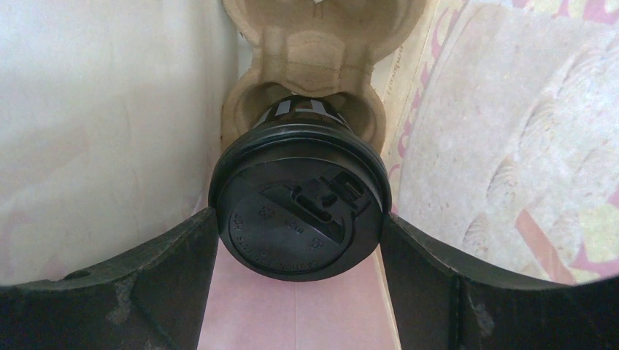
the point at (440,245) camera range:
9.8 cm.
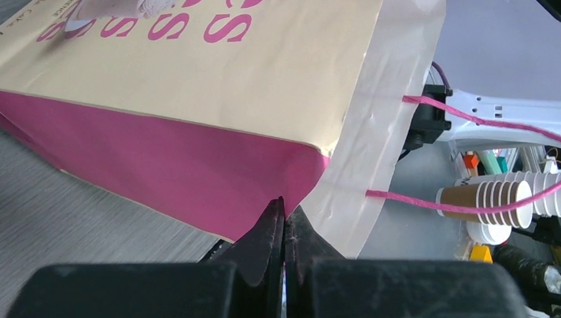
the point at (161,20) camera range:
17.2 cm.
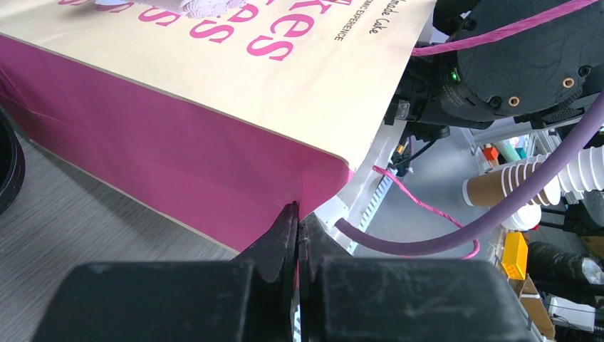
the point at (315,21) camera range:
15.8 cm.
